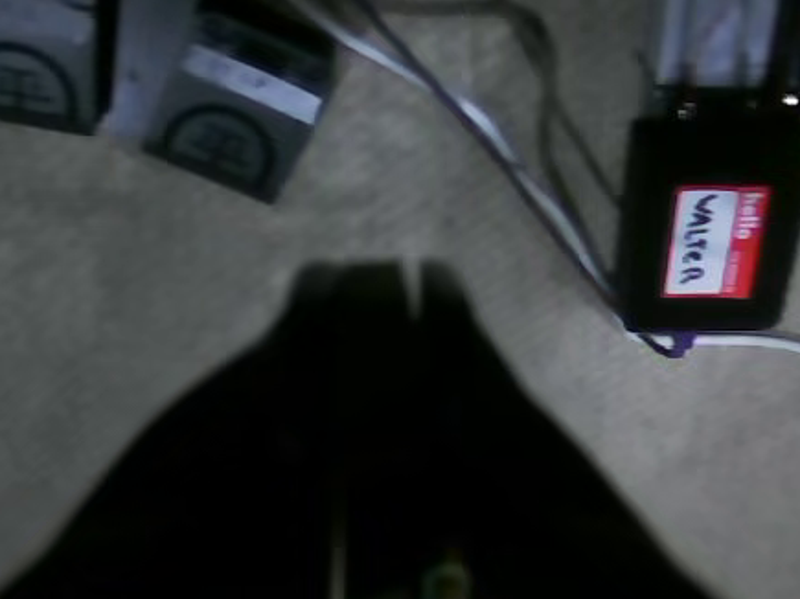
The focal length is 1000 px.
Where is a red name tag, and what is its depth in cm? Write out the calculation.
Pixel: (714, 234)
Edge pixels: (707, 298), (723, 184)
Span in pixels = sqrt((723 - 707)^2 + (298 - 184)^2) = 115 px
Actual span: about 6.9 cm
Distance from the camera = focal length * actual span / span in pixels = 1000 * 6.9 / 115 = 60.0 cm
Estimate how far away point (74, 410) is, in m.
0.768
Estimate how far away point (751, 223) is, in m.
0.568
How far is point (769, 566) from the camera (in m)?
0.852
